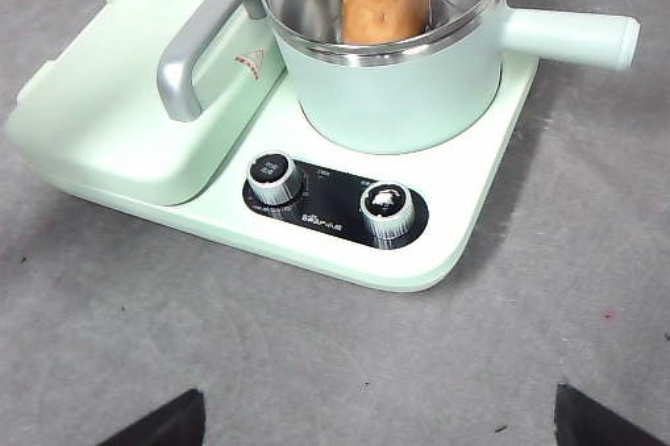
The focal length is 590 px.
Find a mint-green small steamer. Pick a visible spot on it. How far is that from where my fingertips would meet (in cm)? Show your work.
Where the fingertips would meet: pixel (383, 407), depth ≈ 12.3 cm
Mint-green small steamer: pixel (399, 96), depth ≈ 37.0 cm
Ahead = object depth - fingertip depth = 37.0 - 12.3 = 24.7 cm
Right of the fingertips ≈ 1.2 cm
Down from the fingertips ≈ -13.5 cm
Straight-line distance = sqrt(ahead^2 + right^2 + down^2) = sqrt(24.7^2 + 1.2^2 + (-13.5)^2) = 28.2 cm
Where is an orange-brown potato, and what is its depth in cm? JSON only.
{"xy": [385, 0], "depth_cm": 37.9}
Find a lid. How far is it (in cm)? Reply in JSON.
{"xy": [92, 125], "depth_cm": 42.4}
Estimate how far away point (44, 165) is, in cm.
44.1
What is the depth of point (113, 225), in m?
0.494
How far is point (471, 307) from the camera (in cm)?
41.0
